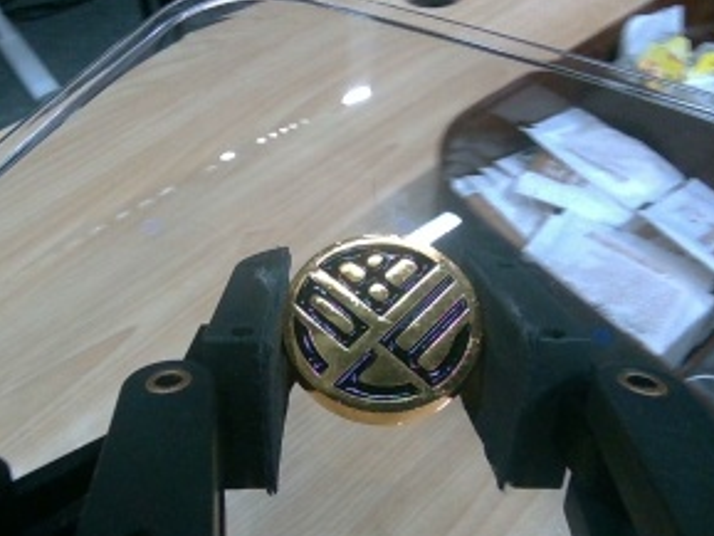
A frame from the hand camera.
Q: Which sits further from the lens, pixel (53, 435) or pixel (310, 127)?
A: pixel (310, 127)
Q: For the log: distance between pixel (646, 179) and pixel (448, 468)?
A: 16.0 cm
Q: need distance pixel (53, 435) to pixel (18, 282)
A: 9.2 cm
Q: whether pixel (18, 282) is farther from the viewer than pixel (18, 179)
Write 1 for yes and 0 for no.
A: 0
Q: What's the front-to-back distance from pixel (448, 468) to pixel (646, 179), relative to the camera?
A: 4.4 cm
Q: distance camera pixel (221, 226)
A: 28.6 cm
